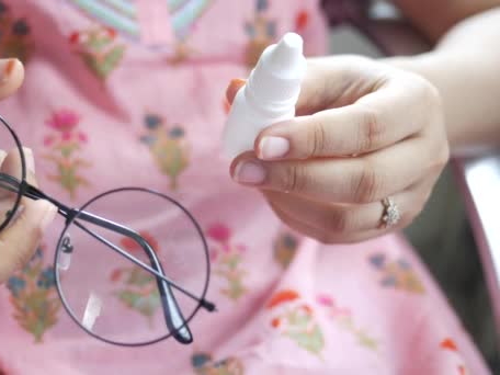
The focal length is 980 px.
> width of the bottle nozzle located at [286, 56]?
Close to 1.4 centimeters.
> How wide is the white plastic bottle located at [265, 94] where the fingers would close on it?
Something like 2.1 centimeters.
